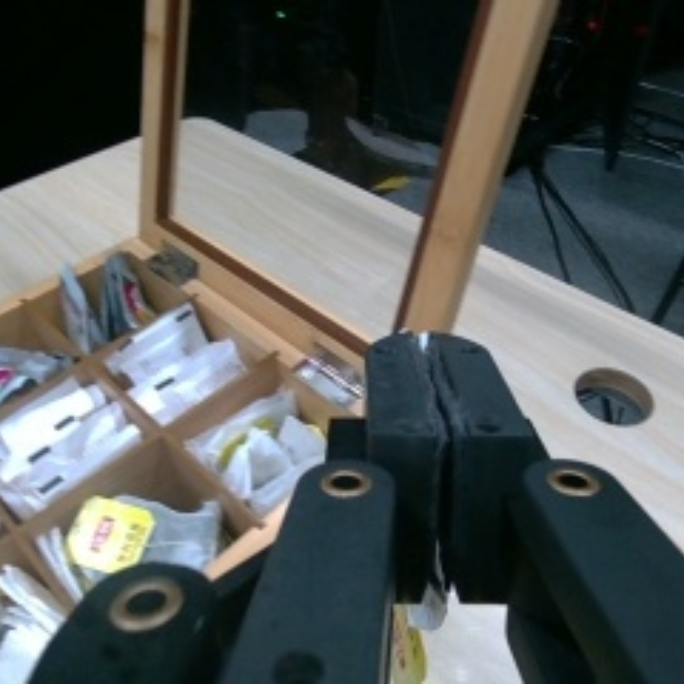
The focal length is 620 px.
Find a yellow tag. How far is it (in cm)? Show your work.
Position in the image: (112, 525)
Edge pixels: (74, 525), (145, 548)
Apparent size = sqrt((145 - 74)^2 + (548 - 525)^2) = 75 px
Physical size: about 3.2 cm
Depth = focal length * physical size / apparent size = 620 * 3.2 / 75 = 26.5 cm
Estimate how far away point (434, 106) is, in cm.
24.3
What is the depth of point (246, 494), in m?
0.27
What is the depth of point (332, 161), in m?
0.29
